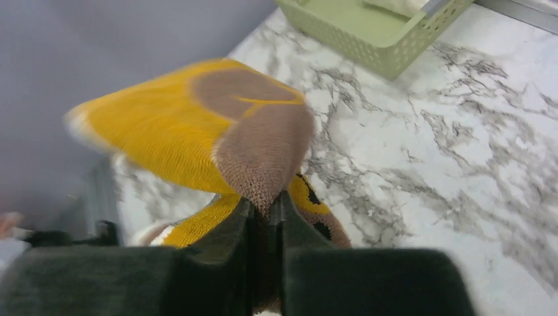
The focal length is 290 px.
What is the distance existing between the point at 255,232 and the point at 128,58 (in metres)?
0.600

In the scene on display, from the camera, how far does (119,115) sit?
0.147 metres

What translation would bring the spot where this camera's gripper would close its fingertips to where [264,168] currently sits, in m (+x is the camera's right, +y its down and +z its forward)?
(0.000, -0.015, -0.025)

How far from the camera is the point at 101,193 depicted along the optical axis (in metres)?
0.648

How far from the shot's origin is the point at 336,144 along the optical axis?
1.342 feet

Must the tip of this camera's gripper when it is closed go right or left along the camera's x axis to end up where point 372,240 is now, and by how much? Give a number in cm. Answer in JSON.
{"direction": "right", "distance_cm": 11.6}

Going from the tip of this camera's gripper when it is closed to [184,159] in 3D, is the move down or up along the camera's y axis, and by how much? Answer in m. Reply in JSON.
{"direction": "up", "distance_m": 0.018}

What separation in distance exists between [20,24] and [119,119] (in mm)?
499

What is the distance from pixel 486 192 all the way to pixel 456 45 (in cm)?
20.5

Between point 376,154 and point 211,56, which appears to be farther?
point 211,56

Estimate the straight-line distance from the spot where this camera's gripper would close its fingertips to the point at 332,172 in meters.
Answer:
0.259

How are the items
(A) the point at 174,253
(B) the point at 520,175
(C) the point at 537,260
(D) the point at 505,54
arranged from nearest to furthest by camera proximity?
(A) the point at 174,253
(C) the point at 537,260
(B) the point at 520,175
(D) the point at 505,54

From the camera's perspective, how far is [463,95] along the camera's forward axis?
35.0 centimetres

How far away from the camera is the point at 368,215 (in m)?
0.351

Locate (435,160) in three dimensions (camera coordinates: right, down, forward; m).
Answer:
(0.184, 0.000, 0.338)

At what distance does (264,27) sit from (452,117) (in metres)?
0.410

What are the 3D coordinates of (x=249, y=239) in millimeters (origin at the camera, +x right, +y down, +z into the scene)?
(-9, 23, 83)

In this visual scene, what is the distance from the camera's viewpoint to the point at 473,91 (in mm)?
346

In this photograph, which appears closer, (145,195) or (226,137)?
(226,137)

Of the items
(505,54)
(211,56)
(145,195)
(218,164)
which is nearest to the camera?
(218,164)

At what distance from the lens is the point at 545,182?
282 millimetres

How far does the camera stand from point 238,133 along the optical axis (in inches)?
5.43

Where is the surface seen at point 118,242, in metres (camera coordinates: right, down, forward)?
(-0.319, 0.161, 0.553)

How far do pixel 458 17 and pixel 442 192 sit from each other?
10.02 inches

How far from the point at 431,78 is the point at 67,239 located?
1.983 feet

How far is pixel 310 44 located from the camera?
1.664ft

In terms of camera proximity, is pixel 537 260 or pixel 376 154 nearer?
pixel 537 260
